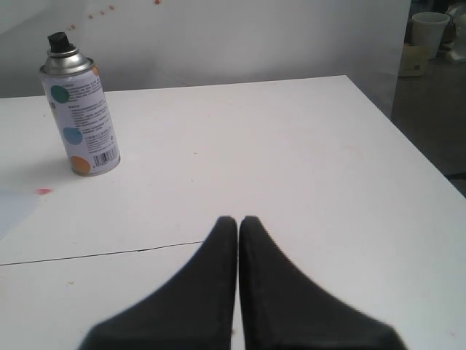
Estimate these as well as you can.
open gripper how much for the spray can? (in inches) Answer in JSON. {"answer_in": 2.3}
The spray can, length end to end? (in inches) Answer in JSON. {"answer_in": 6.6}
